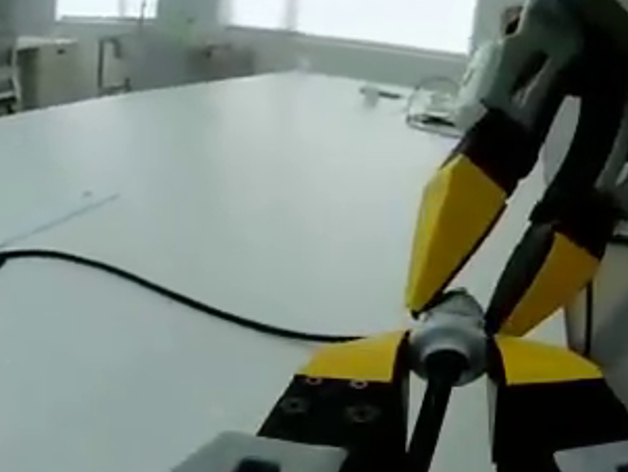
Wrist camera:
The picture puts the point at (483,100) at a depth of 13 centimetres.
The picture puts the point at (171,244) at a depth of 49 centimetres.
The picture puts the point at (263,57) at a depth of 283 centimetres.
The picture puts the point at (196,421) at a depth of 28 centimetres.
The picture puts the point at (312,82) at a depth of 180 centimetres.
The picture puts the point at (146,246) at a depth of 48 centimetres.
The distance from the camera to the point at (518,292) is 13 centimetres.
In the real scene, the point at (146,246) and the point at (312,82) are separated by 149 centimetres, point to point.
